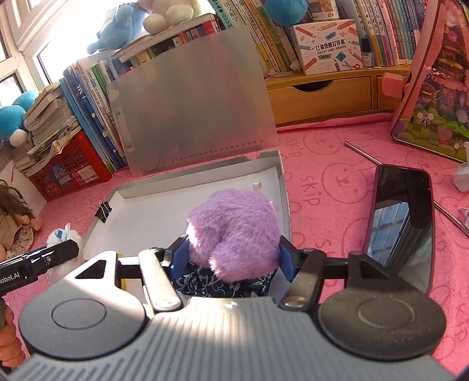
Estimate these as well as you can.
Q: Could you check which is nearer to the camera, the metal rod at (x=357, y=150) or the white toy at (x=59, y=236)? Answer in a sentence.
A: Looking at the metal rod at (x=357, y=150) and the white toy at (x=59, y=236), what sits nearer the lens is the white toy.
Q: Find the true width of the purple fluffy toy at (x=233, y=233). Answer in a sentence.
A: Side to side, the width of the purple fluffy toy at (x=233, y=233) is about 5.4 centimeters.
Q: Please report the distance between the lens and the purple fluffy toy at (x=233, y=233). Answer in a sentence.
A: The z-distance from the camera to the purple fluffy toy at (x=233, y=233) is 12.1 centimeters.
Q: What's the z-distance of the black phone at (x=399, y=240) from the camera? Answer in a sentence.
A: In camera coordinates, the black phone at (x=399, y=240) has a depth of 15.9 centimeters.
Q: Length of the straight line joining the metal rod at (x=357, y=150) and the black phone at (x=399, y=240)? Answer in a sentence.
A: The straight-line distance between the metal rod at (x=357, y=150) and the black phone at (x=399, y=240) is 16.6 centimeters.
